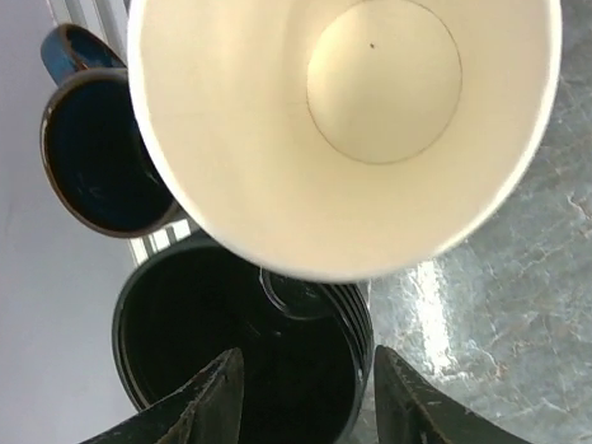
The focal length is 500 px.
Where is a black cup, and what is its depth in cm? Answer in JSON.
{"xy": [104, 178], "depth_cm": 21.2}
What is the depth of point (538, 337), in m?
0.257
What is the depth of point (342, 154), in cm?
21.0
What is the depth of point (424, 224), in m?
0.117
